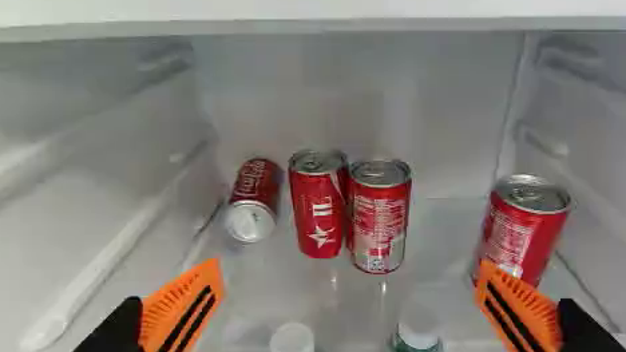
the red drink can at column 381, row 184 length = 10.7 centimeters
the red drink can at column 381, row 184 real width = 4.9 centimeters
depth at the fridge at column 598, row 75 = 27.7 centimeters
